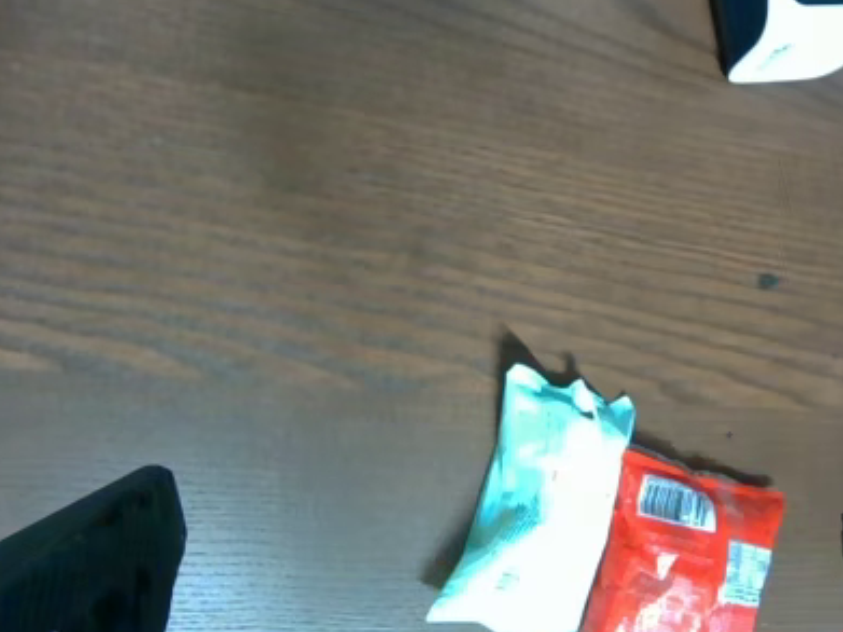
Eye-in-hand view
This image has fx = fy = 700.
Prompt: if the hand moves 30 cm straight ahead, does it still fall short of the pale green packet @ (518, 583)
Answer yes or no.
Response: no

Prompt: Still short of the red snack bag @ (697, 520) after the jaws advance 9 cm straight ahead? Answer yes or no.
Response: yes

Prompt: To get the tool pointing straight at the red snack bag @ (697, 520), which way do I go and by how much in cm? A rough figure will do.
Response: 10 right, then 21 down

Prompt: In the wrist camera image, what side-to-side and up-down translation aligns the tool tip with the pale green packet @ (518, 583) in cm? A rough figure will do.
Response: 1 right, then 22 down

